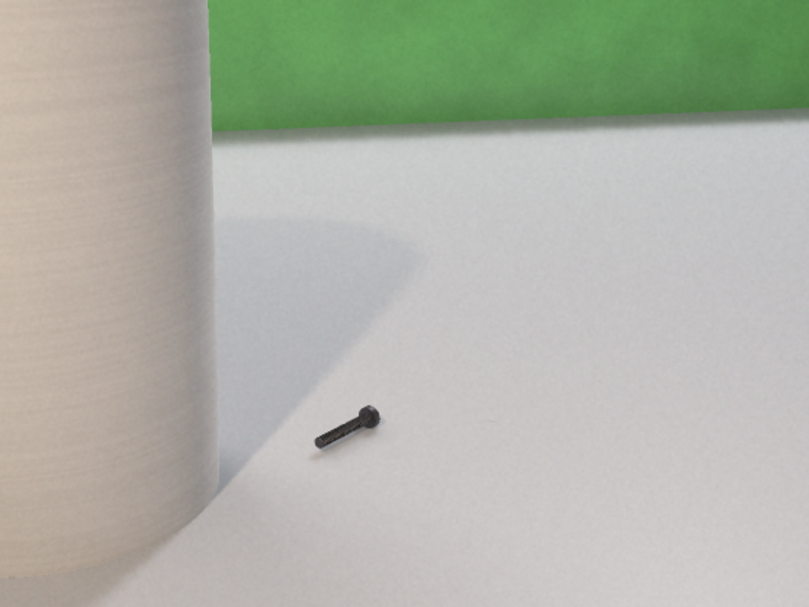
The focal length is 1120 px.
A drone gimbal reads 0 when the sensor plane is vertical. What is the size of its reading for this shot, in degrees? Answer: 19
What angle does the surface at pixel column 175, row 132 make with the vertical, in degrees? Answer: 2
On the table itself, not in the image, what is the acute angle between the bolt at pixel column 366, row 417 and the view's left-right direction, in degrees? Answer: 52
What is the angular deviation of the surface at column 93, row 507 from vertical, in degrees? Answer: 2
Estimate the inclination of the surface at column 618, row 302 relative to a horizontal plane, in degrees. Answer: 0
